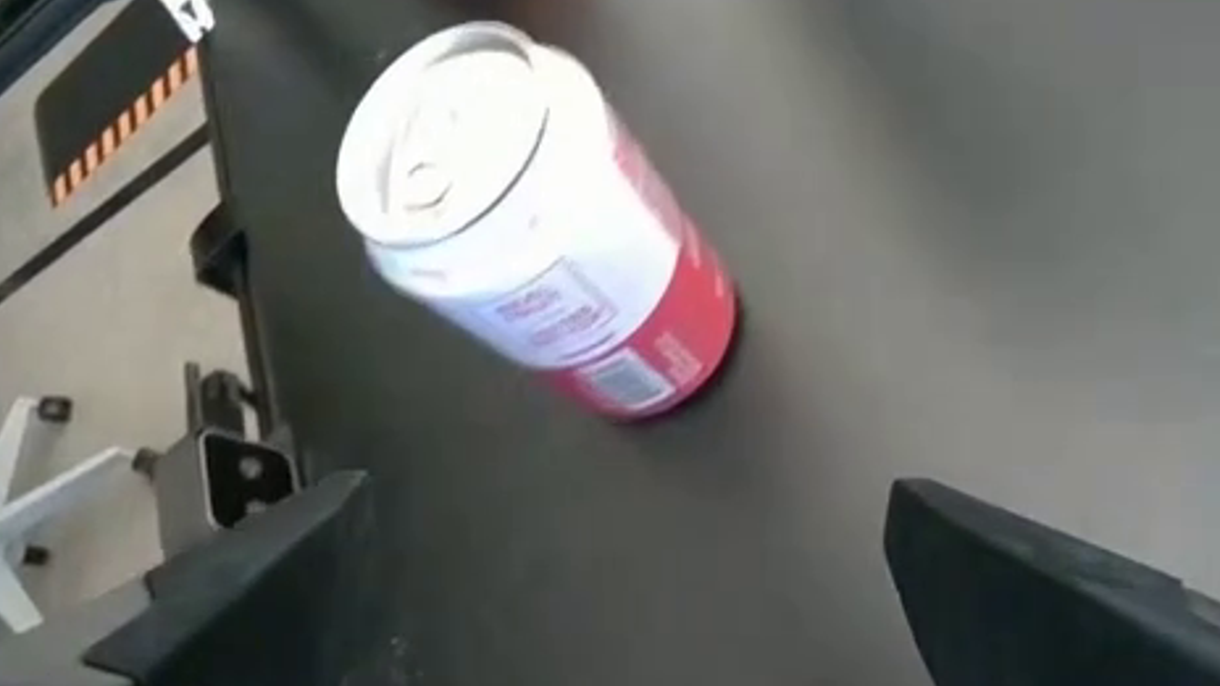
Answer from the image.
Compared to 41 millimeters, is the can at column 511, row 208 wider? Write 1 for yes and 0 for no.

1

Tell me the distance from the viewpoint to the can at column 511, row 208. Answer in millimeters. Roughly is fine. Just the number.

178

